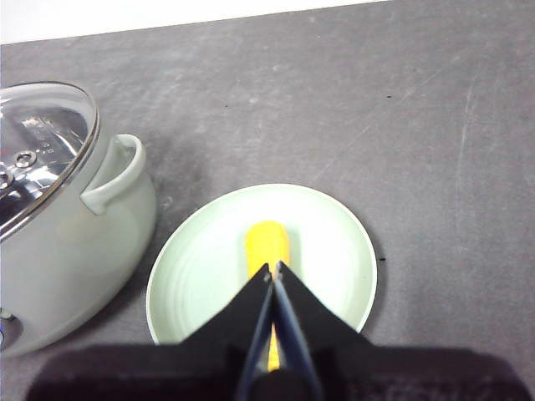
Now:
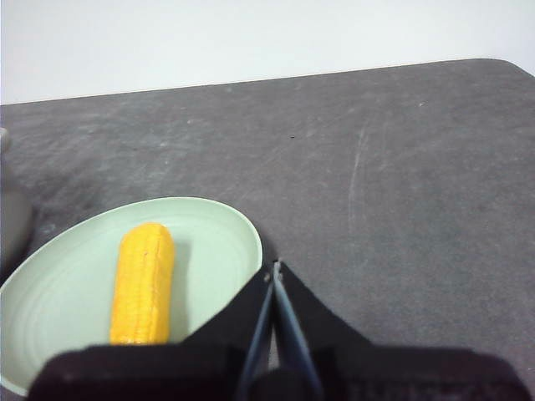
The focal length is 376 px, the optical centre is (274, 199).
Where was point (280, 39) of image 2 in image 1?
out of view
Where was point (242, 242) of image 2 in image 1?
[352, 240]
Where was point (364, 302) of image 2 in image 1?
[472, 315]
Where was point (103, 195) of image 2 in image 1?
[208, 165]
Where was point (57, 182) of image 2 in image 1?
[161, 145]
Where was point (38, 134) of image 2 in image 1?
[128, 79]
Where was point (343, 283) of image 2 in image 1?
[451, 292]
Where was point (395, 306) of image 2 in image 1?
[503, 322]
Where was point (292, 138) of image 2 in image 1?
[389, 98]
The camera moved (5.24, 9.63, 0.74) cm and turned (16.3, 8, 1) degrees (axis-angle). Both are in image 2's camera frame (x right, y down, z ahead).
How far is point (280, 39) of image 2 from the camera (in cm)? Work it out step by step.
Same point in image 1: out of view, so can't triangulate
Estimated depth ≈ 72.4 cm
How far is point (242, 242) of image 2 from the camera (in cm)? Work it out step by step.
Same point in image 1: (352, 240)
Lens distortion: small
Corrected for the turn = (352, 240) rotated by (-16.3, -8, -1) degrees = (304, 352)
Shift in y = 352 − 242 = 110 px
Pixels from centre = 352 − 199 = 153 px
Depth = (focal length × move down − pixels from centre × move ahead) ÷ shift = (376 × 9.63 − 153 × 0.74) ÷ 110 = (3620.88 − 113.22) ÷ 110 = 3507.66 ÷ 110 = 31.9 cm
